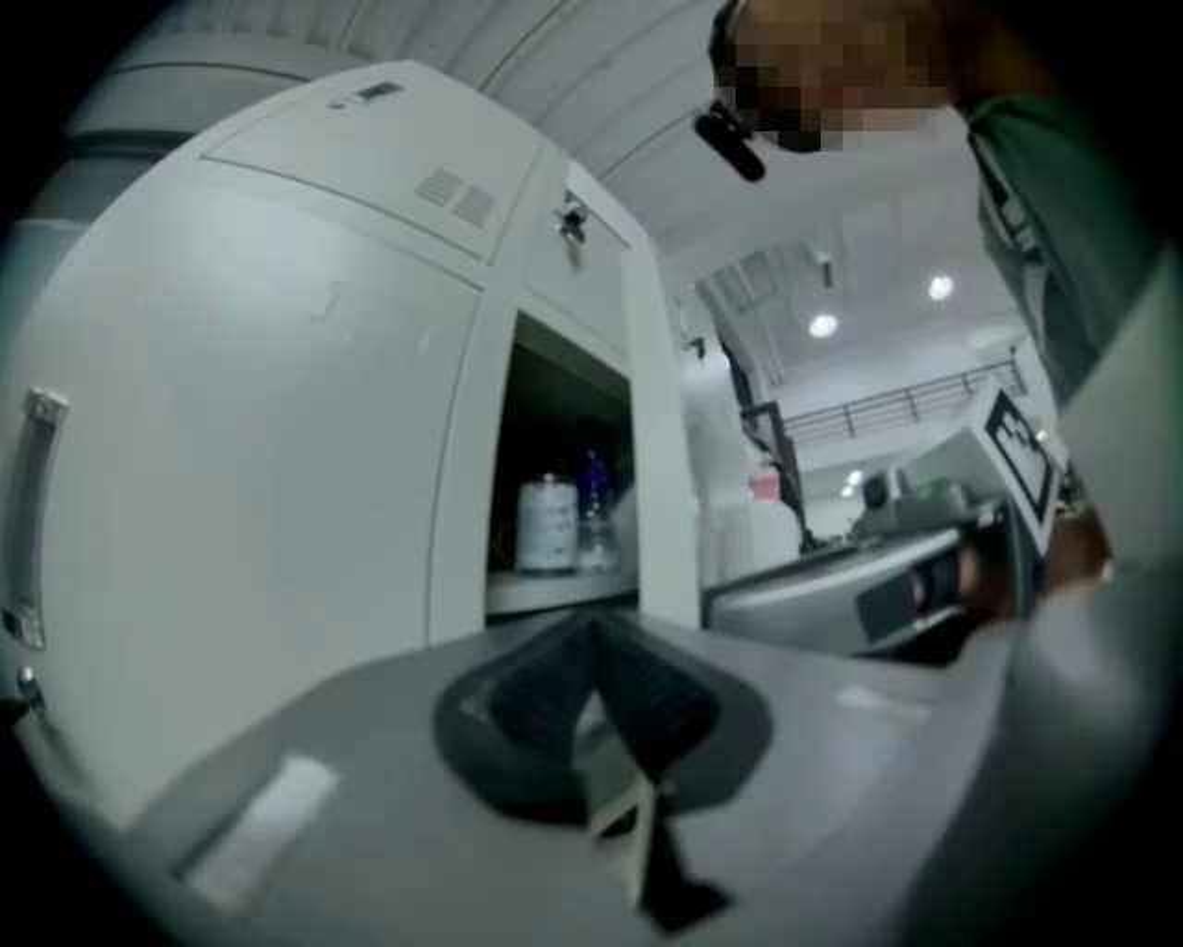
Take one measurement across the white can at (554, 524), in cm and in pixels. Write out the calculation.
Actual size ~ 6.5 cm
Opposite edges: (518, 524), (577, 524)
Size in pixels = 577 - 518 = 59 px
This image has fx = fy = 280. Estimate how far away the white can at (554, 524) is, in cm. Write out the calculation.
Depth = focal length * actual size / size in pixels = 280 * 6.5 / 59 = 30.8 cm
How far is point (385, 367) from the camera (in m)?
0.119
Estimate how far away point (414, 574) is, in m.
0.112
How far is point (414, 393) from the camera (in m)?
0.129
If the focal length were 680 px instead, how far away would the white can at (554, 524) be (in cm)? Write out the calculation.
Depth = focal length * actual size / size in pixels = 680 * 6.5 / 59 = 74.9 cm
